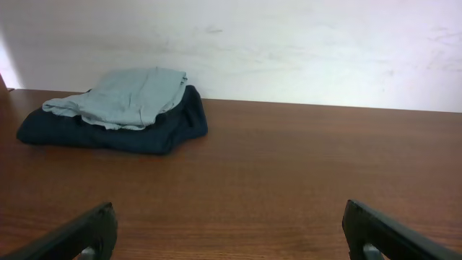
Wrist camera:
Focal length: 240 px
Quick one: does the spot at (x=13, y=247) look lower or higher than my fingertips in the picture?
Lower

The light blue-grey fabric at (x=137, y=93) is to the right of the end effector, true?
No

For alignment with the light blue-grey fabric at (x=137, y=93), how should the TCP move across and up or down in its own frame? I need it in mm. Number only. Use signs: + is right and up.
-175, -58

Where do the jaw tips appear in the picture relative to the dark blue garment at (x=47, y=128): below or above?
Below

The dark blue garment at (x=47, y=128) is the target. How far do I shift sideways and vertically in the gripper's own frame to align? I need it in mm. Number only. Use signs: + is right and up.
-314, -100

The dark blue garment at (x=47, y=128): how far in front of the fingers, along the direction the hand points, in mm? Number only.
284

